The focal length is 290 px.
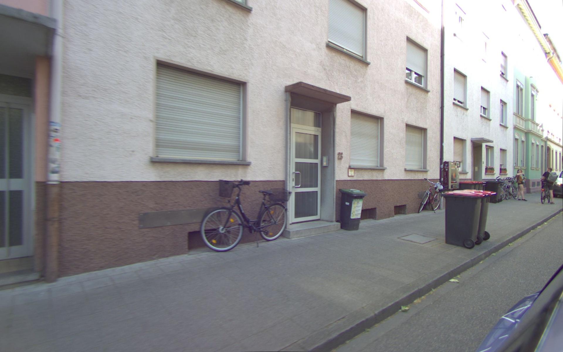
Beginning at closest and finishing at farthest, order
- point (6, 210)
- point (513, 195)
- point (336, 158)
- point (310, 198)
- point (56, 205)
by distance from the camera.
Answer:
point (56, 205) → point (6, 210) → point (336, 158) → point (310, 198) → point (513, 195)

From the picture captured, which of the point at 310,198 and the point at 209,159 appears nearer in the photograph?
the point at 209,159

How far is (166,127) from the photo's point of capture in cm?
457

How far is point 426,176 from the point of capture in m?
10.2

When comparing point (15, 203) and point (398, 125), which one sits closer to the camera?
point (15, 203)

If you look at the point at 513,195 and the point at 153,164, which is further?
the point at 513,195

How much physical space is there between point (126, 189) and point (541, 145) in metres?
30.2

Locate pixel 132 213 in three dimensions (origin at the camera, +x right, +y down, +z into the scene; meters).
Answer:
(-2.05, 0.55, 4.11)

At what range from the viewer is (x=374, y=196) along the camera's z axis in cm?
808

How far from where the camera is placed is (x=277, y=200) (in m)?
5.46

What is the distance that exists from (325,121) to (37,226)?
5.61 meters

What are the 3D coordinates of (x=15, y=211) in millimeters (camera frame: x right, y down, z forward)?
(-3537, 499, 3931)

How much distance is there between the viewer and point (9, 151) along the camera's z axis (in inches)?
153

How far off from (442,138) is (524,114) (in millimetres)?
13961

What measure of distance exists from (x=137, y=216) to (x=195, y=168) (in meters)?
1.10

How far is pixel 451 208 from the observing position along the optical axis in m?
5.87

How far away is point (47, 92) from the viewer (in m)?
3.49

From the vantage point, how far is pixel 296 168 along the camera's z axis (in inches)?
255

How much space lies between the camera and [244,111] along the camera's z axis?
17.7 ft

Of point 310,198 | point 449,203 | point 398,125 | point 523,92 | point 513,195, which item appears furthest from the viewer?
point 523,92

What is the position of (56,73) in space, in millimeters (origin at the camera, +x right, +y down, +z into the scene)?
(-2642, -1133, 3469)

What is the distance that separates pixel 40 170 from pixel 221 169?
95.6 inches

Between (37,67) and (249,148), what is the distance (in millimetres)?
3132
